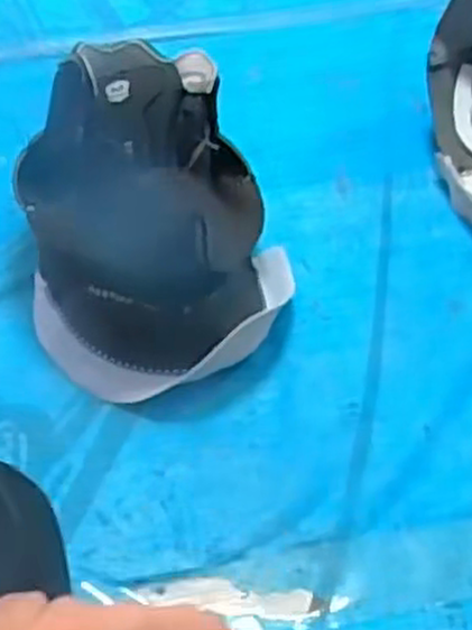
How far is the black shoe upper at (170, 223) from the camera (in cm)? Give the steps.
Edges: (135, 39), (135, 404)
Physical span ≈ 25.9 cm
Span in pixels = 404 - 39 = 365 px
Focal length ≈ 850 px
Depth = focal length * physical span / span in pixels = 850 * 25.9 / 365 = 60.3 cm
